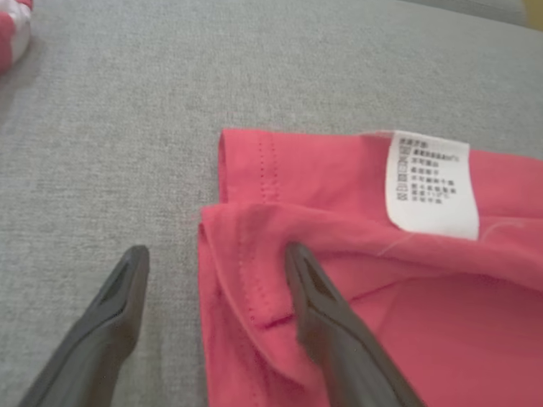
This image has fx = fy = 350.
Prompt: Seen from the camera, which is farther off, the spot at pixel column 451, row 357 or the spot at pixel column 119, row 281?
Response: spot at pixel column 451, row 357

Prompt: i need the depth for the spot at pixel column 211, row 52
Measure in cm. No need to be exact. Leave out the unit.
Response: 19

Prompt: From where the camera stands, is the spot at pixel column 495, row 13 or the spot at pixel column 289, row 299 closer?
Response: spot at pixel column 289, row 299

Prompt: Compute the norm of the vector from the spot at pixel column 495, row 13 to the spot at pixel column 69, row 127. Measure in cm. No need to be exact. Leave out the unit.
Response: 64

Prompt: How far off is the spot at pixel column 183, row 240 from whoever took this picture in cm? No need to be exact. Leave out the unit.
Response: 12

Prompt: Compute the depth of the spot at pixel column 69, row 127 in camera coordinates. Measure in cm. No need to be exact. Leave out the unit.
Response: 13

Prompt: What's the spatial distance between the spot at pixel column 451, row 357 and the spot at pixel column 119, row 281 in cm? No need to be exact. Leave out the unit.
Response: 10

